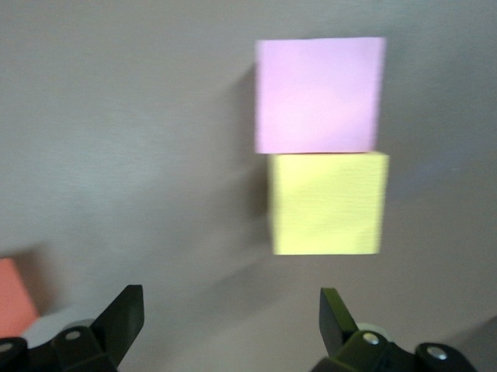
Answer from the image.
planar TCP move to the pink block at x=318, y=94 (centimetres; positive means right and down) = (+5, -11)
planar TCP move to the yellow block at x=327, y=202 (centimetres; count right and down as positive) = (+5, -5)
distance camera to the pink block at x=318, y=94 (centimetres) = 16
